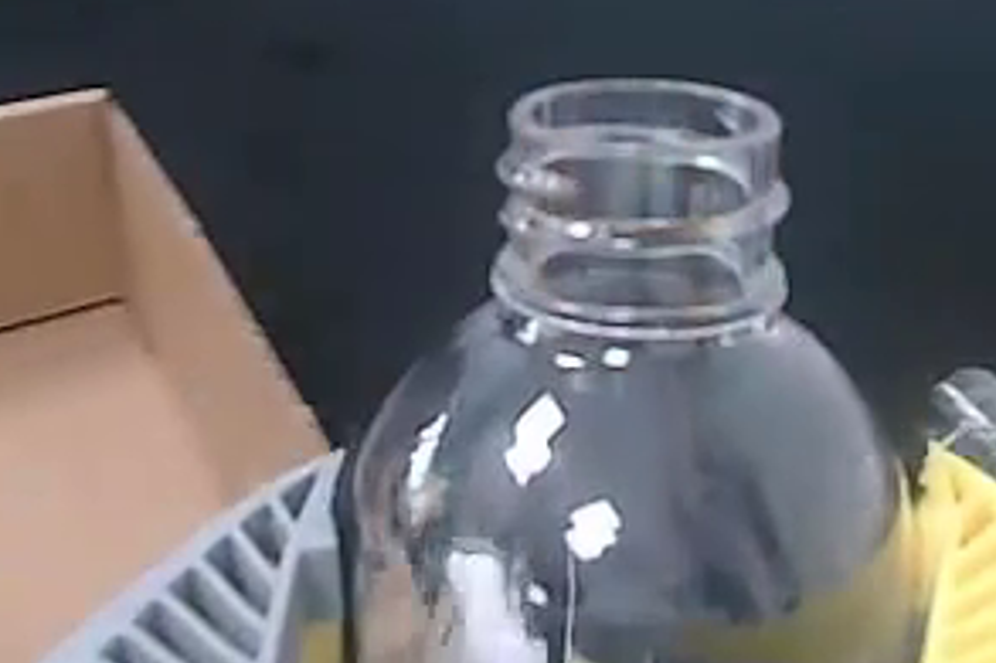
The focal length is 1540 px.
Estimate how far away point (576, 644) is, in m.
0.107
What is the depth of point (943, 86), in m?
0.494
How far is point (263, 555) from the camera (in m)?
0.120
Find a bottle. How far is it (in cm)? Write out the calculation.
Location: (633, 498)
Opposite edges: (357, 602), (904, 587)
Apparent size = √((904 - 357)² + (602 - 587)²) = 547 px
Real size ≈ 4.0 cm
Depth = focal length × real size / apparent size = 1540 × 4.0 / 547 = 11.3 cm
